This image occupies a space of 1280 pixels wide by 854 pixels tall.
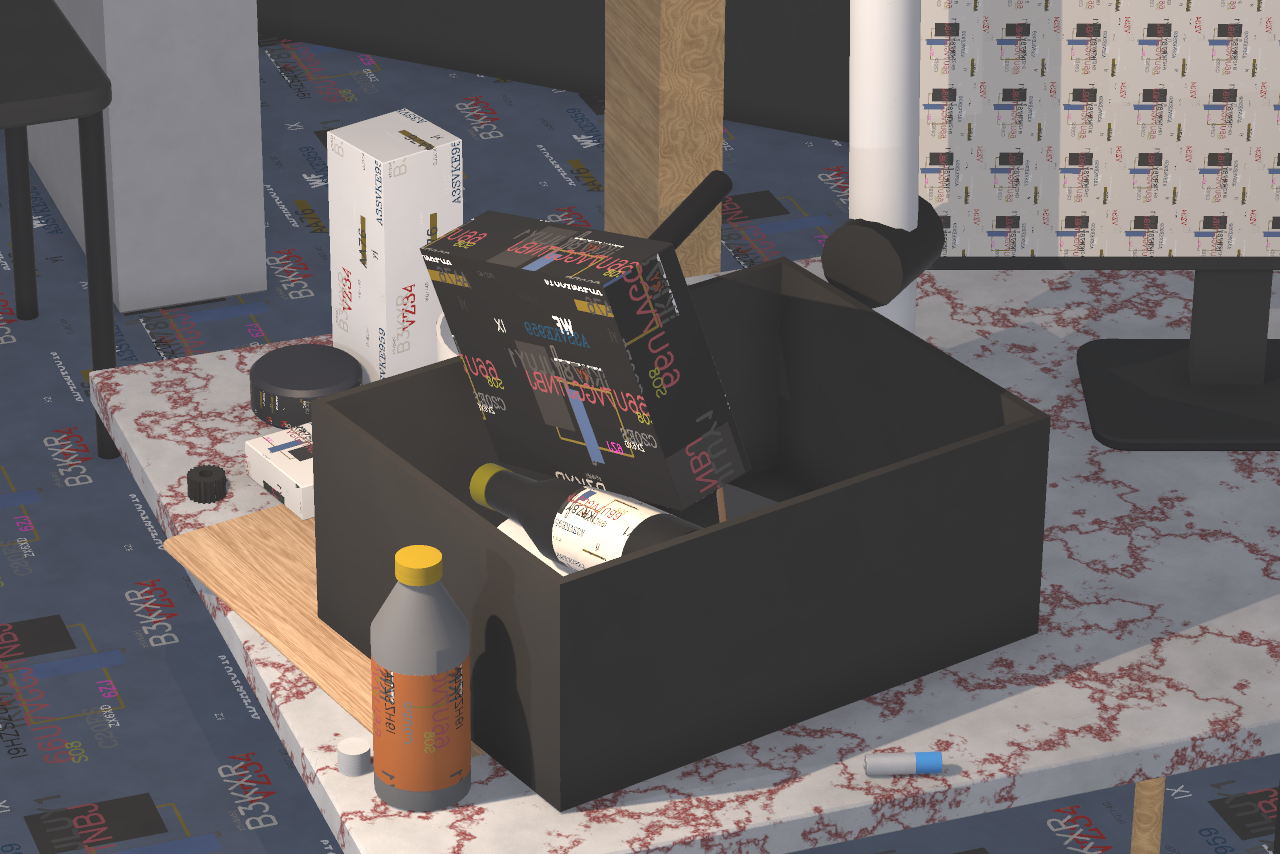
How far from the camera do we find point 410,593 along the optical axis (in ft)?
9.027

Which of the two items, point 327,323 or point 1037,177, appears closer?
point 1037,177

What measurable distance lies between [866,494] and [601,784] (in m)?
0.258

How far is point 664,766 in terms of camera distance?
2.846 m

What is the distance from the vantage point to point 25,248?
17.255ft

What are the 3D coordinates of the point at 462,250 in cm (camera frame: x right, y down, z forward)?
(-11.9, -11.8, 290.2)

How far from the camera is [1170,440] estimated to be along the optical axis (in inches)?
127.79

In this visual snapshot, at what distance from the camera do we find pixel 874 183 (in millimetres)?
3100

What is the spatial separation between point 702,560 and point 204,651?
74.77 inches

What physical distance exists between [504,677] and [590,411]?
0.602 ft

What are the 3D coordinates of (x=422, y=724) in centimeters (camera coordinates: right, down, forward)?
(-13.9, 19.0, 277.5)

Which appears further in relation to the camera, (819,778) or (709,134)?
(709,134)

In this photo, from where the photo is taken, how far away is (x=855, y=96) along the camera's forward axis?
10.104ft

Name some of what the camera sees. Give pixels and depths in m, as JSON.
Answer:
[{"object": "cap", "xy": [354, 757], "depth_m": 2.838}, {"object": "gear", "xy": [206, 484], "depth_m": 3.161}]

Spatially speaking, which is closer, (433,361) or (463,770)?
(463,770)

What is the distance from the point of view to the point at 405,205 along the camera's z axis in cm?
323.5

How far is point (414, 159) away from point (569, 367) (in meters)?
0.432

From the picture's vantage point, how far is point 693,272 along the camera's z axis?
4747mm
